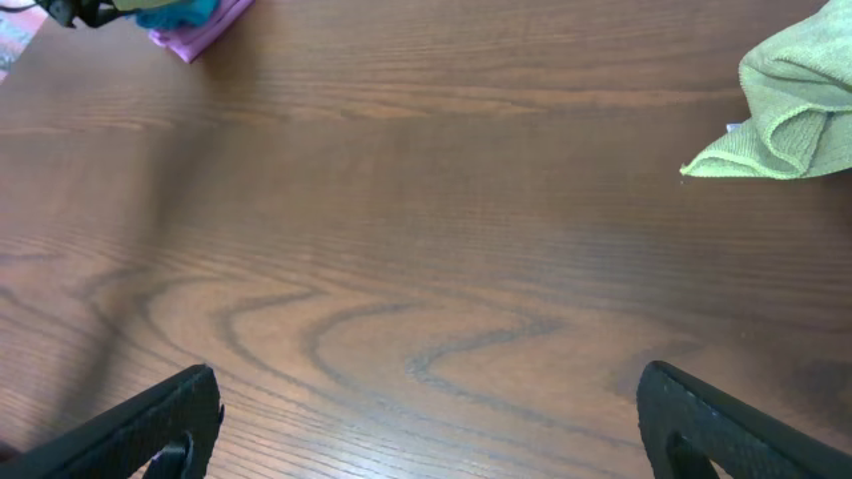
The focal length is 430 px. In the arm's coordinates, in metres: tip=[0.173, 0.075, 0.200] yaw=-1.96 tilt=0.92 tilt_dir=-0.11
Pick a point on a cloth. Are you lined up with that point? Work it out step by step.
Cloth: pixel (791, 141)
Where the gripper would land if lowered straight down: (532, 427)
Gap right in the picture ≈ 0.179 m
Gap up in the picture ≈ 0.165 m
Picture right, in the arm's axes = (cos(yaw), sin(yaw)) = (cos(-1.96), sin(-1.96)) = (-0.379, -0.925)
Picture up, in the arm's axes = (-sin(yaw), cos(yaw)) = (0.925, -0.379)
Move = gap right * picture right + gap up * picture up = 0.179 * (-0.379, -0.925) + 0.165 * (0.925, -0.379) = (0.085, -0.228) m
New position = tip + move = (0.173, 0.075) + (0.085, -0.228) = (0.258, -0.153) m
Length of the move = sqrt(0.085^2 + (-0.228)^2) = 0.243 m
Lined up (within 0.02 m)? 0.243 >= 0.02, so no
